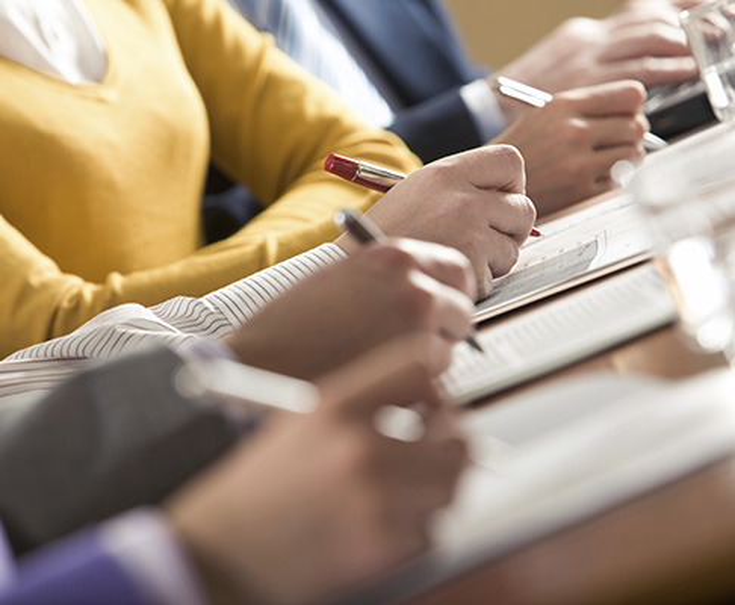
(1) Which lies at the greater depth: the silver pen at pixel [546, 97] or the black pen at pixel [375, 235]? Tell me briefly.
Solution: Probably the silver pen.
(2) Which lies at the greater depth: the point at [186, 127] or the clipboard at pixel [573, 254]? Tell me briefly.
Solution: Probably the point at [186, 127].
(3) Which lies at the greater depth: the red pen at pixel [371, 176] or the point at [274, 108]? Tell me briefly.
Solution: Probably the point at [274, 108].
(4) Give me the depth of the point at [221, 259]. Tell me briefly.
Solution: Around 120 centimetres.
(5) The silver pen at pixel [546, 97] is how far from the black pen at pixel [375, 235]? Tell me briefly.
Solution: Close to 48 centimetres.
